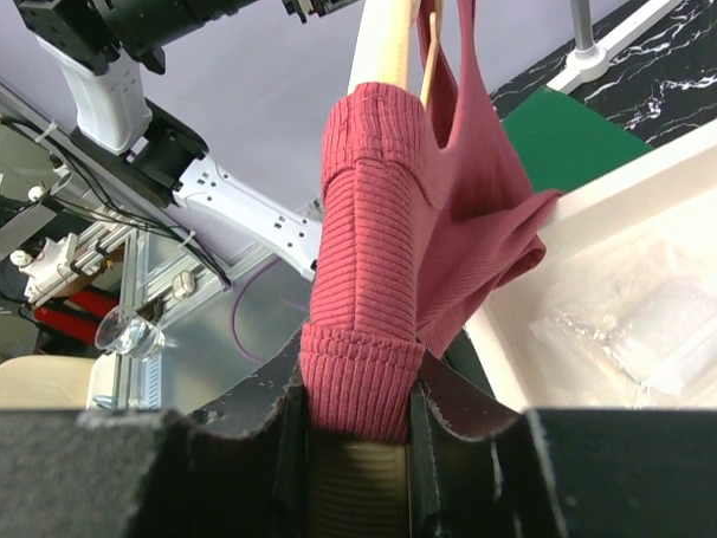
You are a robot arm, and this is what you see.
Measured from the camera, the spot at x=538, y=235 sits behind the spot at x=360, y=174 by 7.1 inches.
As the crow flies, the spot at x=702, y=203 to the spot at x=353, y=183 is 10.4 inches.
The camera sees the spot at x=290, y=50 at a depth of 27.3 inches.
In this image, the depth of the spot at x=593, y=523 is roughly 1.1 inches.
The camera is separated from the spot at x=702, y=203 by 10.4 inches.
